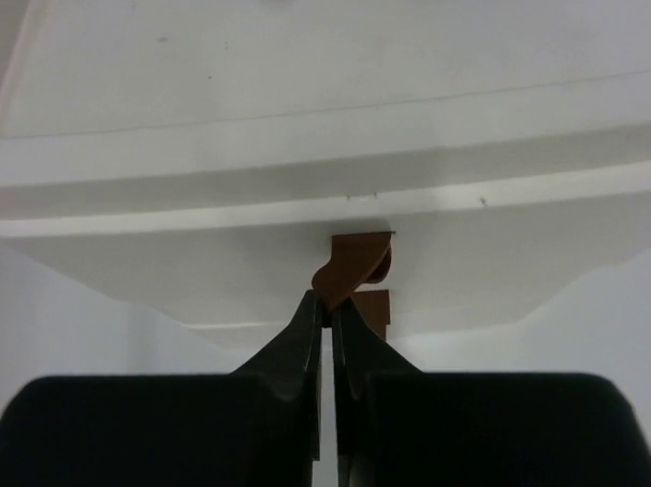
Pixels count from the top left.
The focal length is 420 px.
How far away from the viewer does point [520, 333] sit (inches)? The depth is 12.5 in.
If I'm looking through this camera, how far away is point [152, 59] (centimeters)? Approximately 14.3 cm.
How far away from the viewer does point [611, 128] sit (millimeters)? Its depth is about 111 mm.
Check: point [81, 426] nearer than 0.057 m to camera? yes
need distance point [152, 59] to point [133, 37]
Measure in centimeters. Roughly 1.4 cm.
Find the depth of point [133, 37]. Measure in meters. About 0.148 m from the camera.
